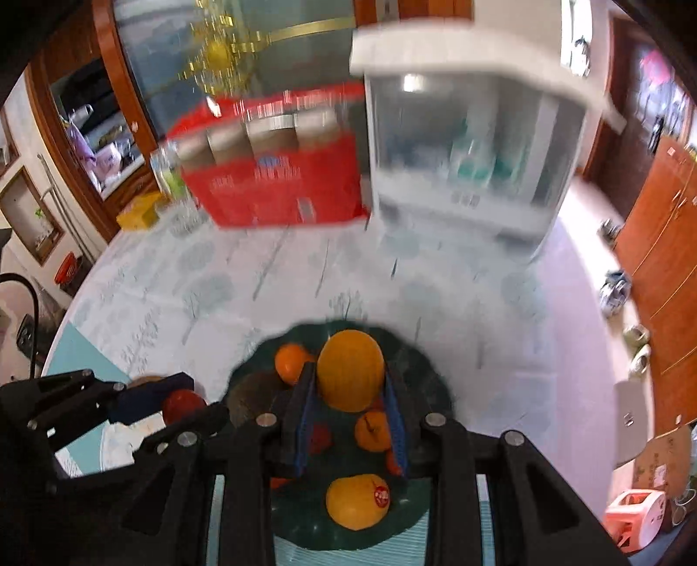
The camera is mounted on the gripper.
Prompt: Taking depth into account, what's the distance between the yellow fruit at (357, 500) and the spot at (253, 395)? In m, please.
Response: 0.126 m.

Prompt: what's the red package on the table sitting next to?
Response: It's next to the white cabinet-like appliance with the clear front.

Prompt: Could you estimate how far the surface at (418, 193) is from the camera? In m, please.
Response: 0.289 m.

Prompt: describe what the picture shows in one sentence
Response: A black gripper holds an orange fruit above a dark green plate of fruit on a table with a pale tree-patterned cover, with a red package and a white clear-fronted appliance at the back.

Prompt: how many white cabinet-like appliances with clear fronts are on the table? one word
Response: One

